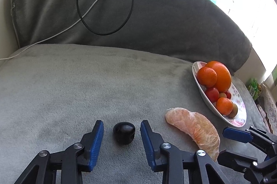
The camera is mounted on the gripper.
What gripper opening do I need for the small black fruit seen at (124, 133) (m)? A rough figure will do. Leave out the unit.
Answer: 0.02
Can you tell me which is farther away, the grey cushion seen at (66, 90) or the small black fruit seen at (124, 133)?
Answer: grey cushion
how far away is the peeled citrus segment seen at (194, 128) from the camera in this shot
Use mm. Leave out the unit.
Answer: 128
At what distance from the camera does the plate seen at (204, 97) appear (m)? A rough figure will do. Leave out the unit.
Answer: 0.16
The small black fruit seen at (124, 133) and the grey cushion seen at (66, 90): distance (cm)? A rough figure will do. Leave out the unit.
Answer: 9
